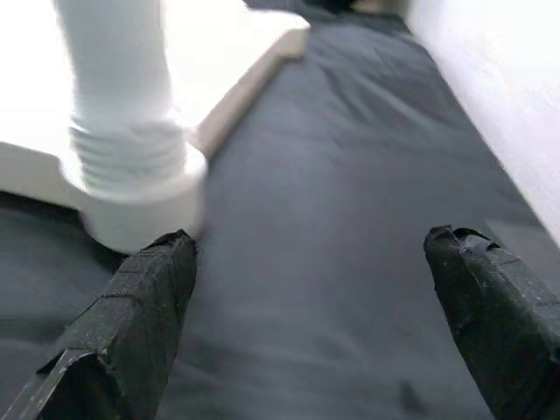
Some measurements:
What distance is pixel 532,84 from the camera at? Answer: ~0.314 m
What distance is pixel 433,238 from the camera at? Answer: ~0.095 m
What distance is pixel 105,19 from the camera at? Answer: ~0.106 m
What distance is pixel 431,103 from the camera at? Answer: ~0.344 m
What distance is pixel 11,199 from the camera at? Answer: ~0.171 m
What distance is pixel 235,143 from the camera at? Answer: ~0.245 m
